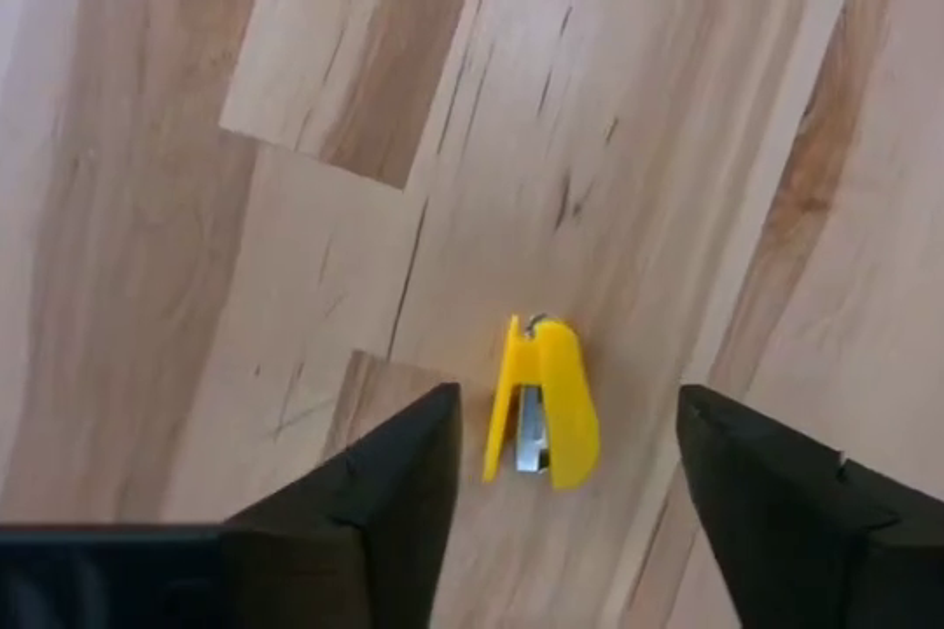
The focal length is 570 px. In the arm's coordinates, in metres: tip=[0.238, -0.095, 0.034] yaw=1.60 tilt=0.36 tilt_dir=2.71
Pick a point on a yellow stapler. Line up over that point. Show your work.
Yellow stapler: pixel (542, 376)
Spot straight below the gripper: (549, 402)
Error right in the image ≈ -0.002 m
Error up in the image ≈ 0.006 m
Image right, in the arm's axes = (cos(yaw), sin(yaw)) = (cos(1.60), sin(1.60)) = (-0.029, 1.000)
Image up, in the arm's axes = (-sin(yaw), cos(yaw)) = (-1.000, -0.029)
Move = error right · image right + error up · image up = -0.002 · (-0.029, 1.000) + 0.006 · (-1.000, -0.029) = (-0.006, -0.002) m
Goal = tip + move = (0.238, -0.095) + (-0.006, -0.002) = (0.232, -0.097) m
Length of the move = √((-0.006)² + (-0.002)²) = 0.006 m
Lined up to begin with (within 0.02 m)? 0.006 < 0.02, so yes
